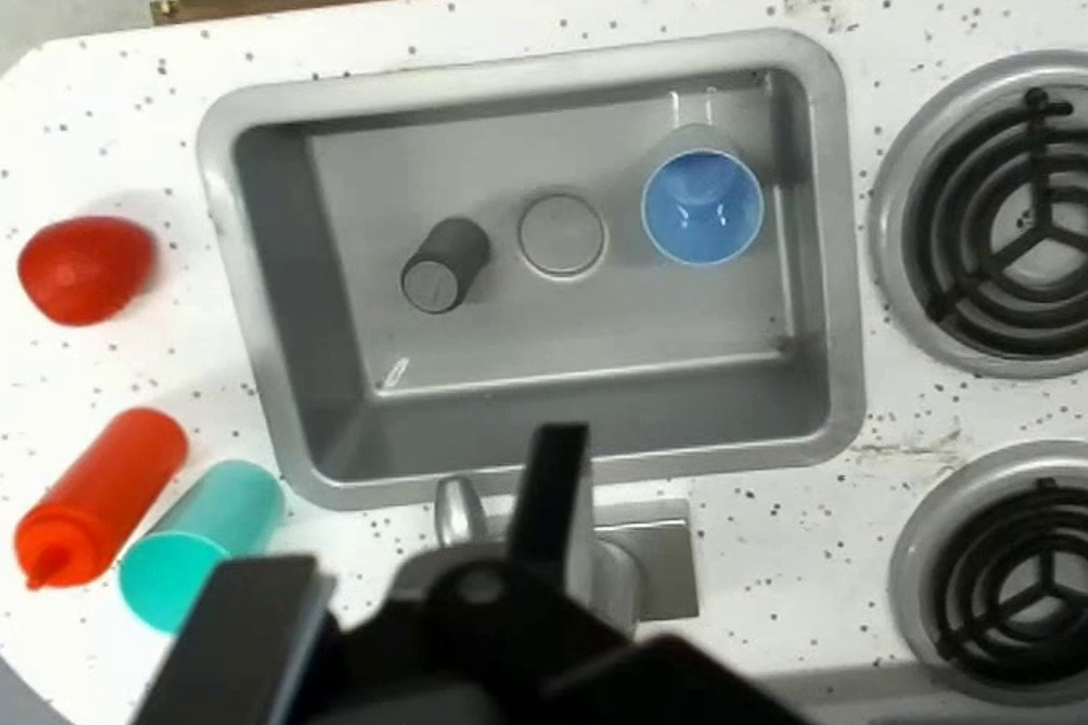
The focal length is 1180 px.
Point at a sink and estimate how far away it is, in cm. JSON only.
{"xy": [540, 335], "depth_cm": 55.3}
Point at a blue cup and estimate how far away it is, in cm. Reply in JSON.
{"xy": [701, 205], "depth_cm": 46.7}
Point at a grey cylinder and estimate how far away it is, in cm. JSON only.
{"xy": [447, 265], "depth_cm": 48.2}
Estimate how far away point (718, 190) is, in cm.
46.5
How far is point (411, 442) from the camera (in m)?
0.530
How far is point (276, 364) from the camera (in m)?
0.486
